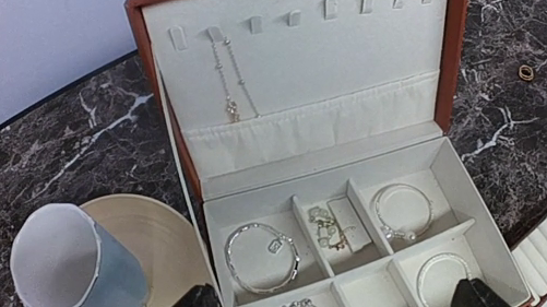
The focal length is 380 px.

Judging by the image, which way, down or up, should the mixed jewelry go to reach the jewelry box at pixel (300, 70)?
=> up
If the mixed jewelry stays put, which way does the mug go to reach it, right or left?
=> right
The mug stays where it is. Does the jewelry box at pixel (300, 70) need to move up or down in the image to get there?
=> down
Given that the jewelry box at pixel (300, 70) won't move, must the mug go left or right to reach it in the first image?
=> right
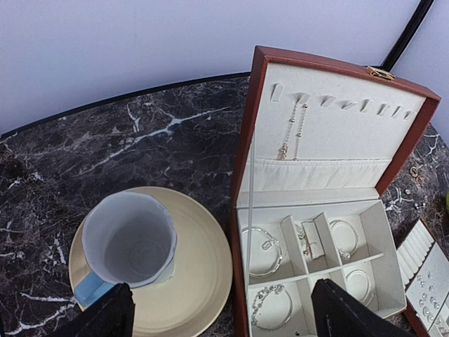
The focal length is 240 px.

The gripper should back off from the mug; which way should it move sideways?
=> right
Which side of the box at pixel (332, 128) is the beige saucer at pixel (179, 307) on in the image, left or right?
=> left
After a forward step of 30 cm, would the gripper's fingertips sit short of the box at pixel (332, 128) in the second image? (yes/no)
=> no
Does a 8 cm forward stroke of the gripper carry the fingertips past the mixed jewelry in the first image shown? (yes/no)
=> no
